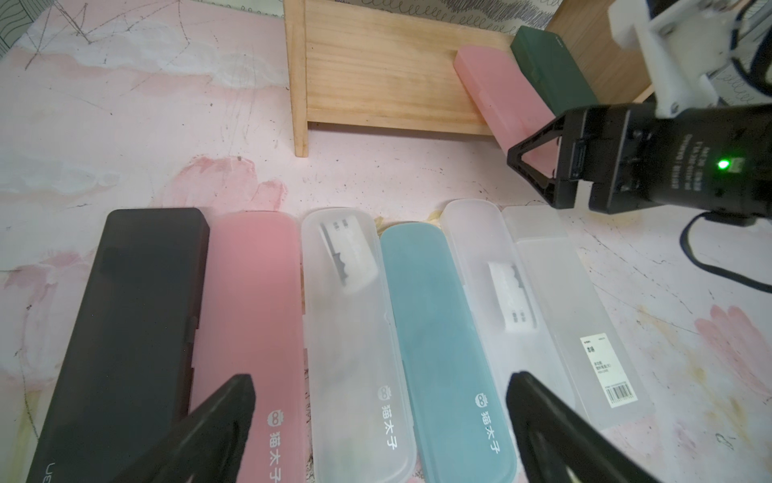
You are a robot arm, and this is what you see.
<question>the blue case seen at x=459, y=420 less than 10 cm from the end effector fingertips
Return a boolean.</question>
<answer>False</answer>
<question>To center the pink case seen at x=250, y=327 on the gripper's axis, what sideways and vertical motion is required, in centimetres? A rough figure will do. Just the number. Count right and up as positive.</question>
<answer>-10, -7</answer>
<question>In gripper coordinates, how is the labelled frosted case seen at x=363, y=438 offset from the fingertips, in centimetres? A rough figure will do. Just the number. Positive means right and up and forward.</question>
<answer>-1, -12, 5</answer>
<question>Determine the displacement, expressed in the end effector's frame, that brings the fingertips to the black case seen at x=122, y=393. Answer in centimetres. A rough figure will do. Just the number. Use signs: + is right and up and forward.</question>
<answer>-17, -8, 5</answer>
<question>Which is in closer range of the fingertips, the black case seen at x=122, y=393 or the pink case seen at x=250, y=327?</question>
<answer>pink case</answer>
